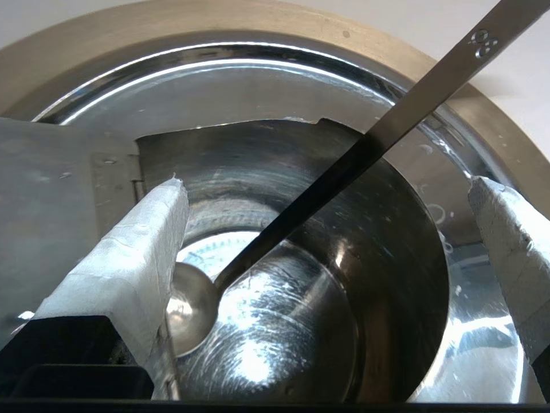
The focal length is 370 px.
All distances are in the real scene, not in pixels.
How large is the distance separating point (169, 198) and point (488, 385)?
5.14 inches

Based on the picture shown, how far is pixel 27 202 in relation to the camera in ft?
0.423

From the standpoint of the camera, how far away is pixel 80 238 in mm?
132

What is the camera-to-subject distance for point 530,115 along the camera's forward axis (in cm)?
20.4

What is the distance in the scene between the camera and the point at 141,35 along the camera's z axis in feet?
0.543

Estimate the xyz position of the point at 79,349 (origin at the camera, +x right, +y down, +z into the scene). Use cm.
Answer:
(-3.6, 2.7, 7.0)

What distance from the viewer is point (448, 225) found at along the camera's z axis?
0.522 ft

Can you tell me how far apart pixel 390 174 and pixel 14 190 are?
0.486ft

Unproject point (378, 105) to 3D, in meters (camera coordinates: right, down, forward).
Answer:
(0.050, -0.048, 0.176)

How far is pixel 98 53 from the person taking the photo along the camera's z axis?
159mm

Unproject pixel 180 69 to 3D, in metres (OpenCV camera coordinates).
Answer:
(-0.041, -0.060, 0.167)

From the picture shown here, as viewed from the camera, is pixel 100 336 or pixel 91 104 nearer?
pixel 100 336

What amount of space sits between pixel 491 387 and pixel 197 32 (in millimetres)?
188

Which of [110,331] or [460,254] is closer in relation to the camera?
[110,331]

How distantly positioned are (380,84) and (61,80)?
0.138 meters

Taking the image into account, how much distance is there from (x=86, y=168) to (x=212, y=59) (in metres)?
0.073

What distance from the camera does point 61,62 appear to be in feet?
0.508

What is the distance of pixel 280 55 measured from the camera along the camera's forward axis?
0.177 m

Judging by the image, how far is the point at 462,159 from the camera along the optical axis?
6.80 inches

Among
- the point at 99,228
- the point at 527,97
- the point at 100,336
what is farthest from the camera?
the point at 527,97

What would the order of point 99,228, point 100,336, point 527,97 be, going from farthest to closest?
point 527,97, point 99,228, point 100,336

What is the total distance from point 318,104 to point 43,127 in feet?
0.362

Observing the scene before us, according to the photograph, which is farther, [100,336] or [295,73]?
[295,73]
